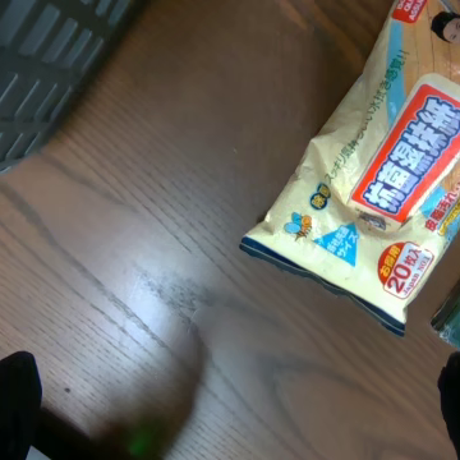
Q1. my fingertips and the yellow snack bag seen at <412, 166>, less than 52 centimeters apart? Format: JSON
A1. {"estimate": true}

